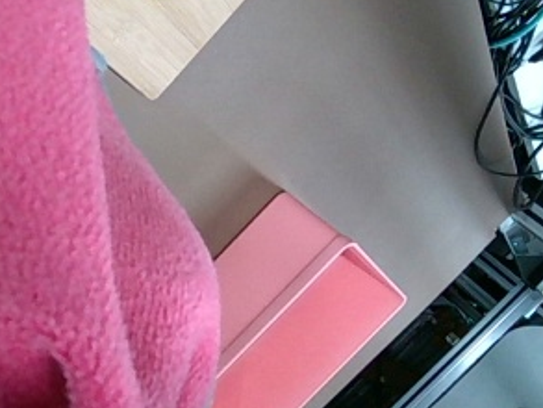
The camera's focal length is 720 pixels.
(1) Find the distance between the spot at (165, 47) and the camera. Answer in cm. Digits only.
Solution: 52.5
(2) Compare the depth of the spot at (310, 149) and the spot at (471, 334); which is closer to the camera?
Solution: spot at (310, 149)
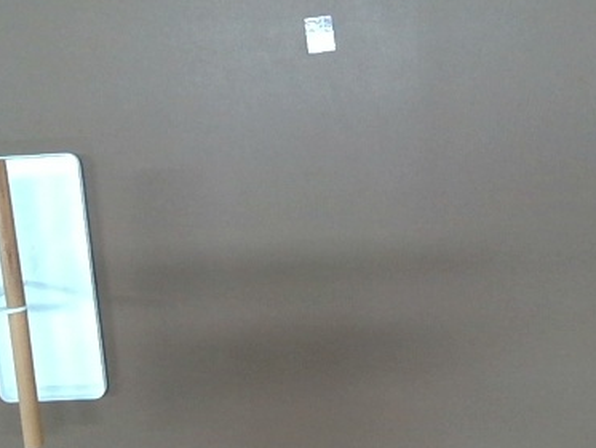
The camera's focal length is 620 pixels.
(3) Find the distance between the spot at (163, 380) and the camera. Answer in cm. Digits only.
Solution: 60.5
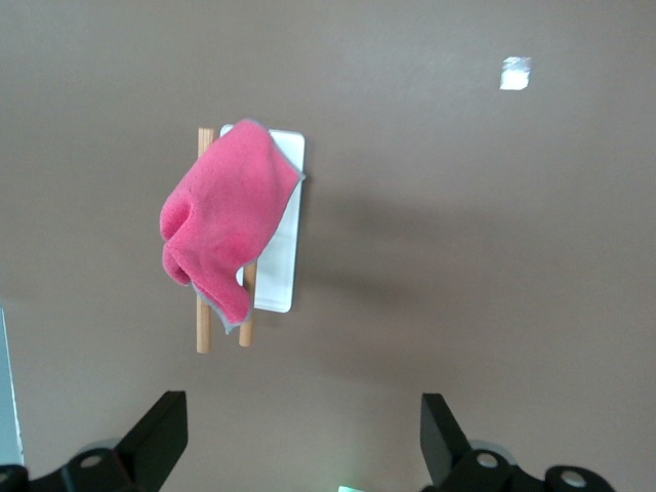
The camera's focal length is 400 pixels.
(4) Find the distance between the spot at (149, 186) and the camera. Answer in cm. Digits only.
Solution: 52.9
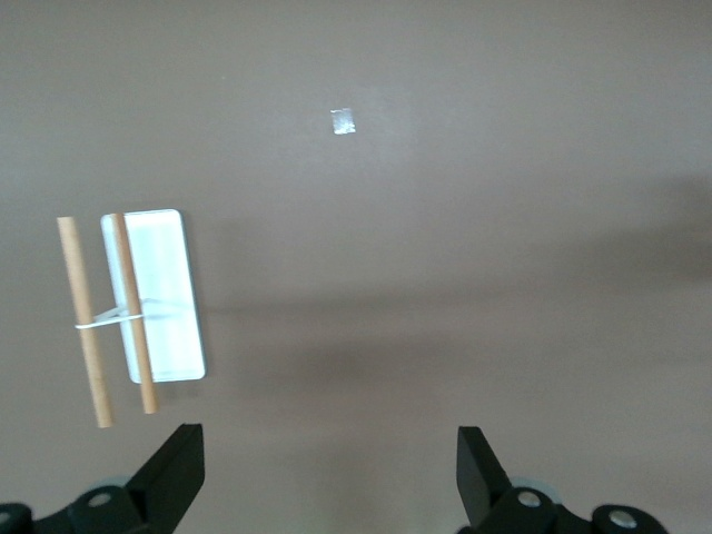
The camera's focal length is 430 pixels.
(5) Find the distance between the spot at (134, 466) and the camera. Answer in cm. Digits only.
Solution: 64.1
